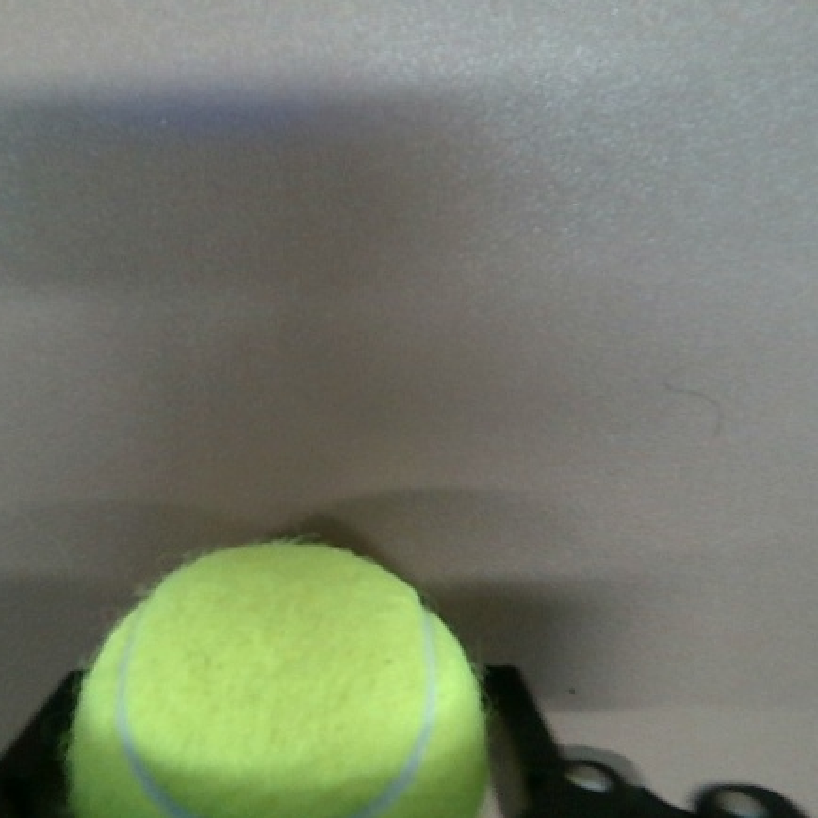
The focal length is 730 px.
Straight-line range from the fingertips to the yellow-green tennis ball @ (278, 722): 2.3 inches.
